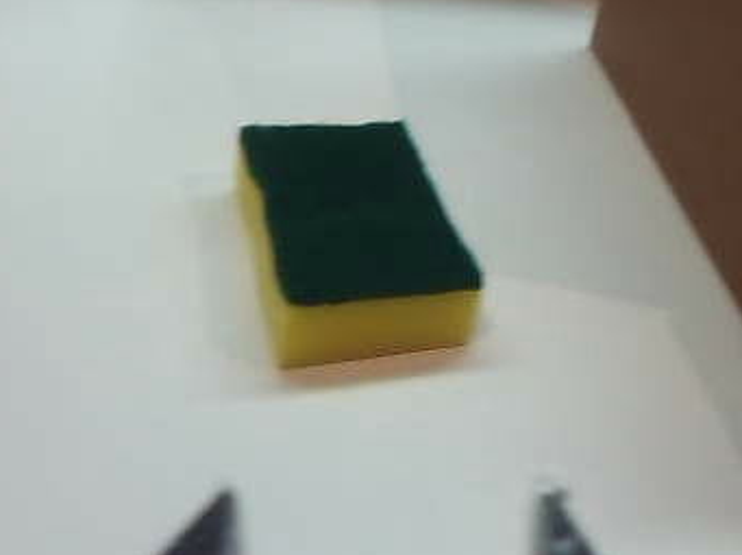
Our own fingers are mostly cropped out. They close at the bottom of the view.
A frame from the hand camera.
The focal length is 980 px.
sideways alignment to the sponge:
Left 1.2 in
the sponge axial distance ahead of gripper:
8.0 in
